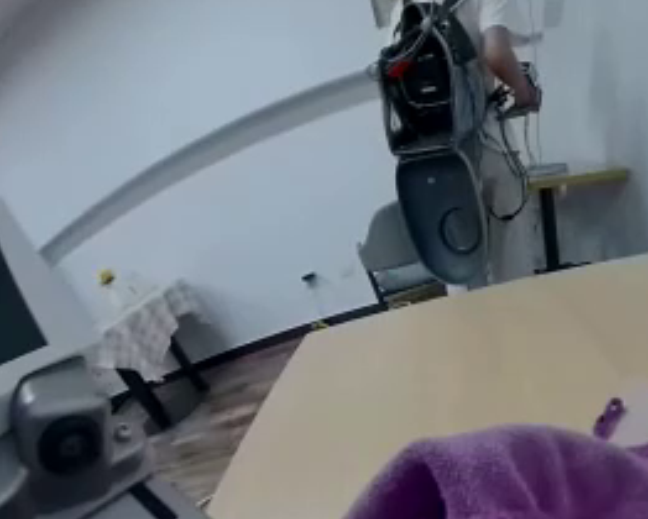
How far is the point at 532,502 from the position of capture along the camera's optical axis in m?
0.07

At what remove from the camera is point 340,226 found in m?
2.49

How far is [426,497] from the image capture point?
3.23 inches

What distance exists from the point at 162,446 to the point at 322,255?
5.111ft

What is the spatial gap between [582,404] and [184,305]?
2.67 m

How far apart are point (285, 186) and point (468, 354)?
90.47 inches

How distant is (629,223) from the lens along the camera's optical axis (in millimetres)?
1291

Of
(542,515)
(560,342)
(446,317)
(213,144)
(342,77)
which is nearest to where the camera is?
(542,515)

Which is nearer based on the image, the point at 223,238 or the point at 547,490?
the point at 547,490

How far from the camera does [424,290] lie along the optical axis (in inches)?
67.75

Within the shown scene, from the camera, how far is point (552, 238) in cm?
173.2

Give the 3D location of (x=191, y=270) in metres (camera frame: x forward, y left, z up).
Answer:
(2.813, 0.909, -0.049)

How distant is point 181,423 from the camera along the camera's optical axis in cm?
243.9

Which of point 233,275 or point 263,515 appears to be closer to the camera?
point 263,515

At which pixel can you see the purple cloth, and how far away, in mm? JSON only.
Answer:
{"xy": [525, 485], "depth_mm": 71}

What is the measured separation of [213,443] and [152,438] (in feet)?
2.49

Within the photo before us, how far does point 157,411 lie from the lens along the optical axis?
2.50m

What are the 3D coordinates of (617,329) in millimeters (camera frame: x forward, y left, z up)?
(240, -234, -44)
